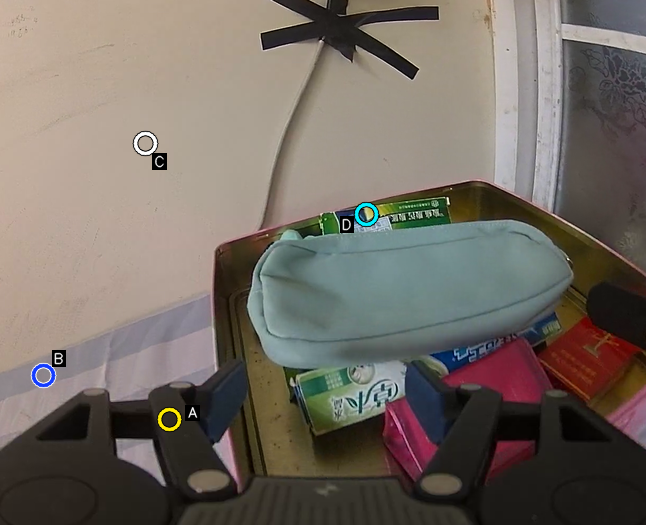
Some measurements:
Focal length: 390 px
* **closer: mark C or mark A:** mark A
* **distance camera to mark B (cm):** 33.4
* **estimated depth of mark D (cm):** 36.5
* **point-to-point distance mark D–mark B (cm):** 38.0
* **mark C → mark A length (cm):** 33.2
